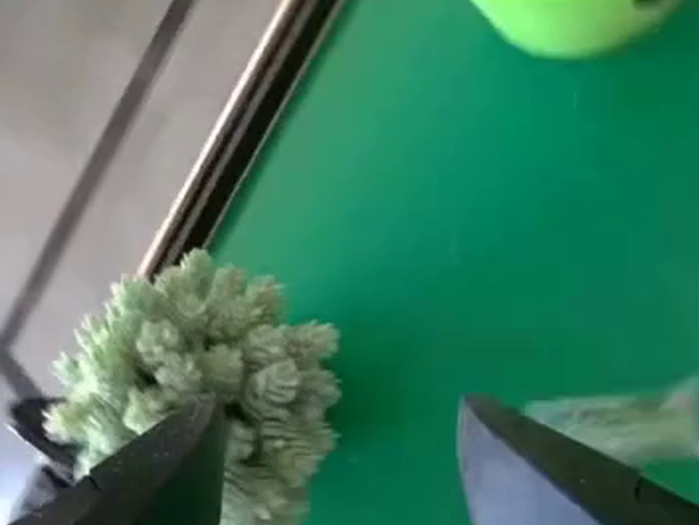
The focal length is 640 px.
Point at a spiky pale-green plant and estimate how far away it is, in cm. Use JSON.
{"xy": [189, 337], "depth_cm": 28.7}
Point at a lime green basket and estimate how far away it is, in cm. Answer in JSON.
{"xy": [571, 0], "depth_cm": 25.7}
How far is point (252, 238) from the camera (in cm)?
42.4
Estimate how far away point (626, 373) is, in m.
0.303
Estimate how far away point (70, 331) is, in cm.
172.7
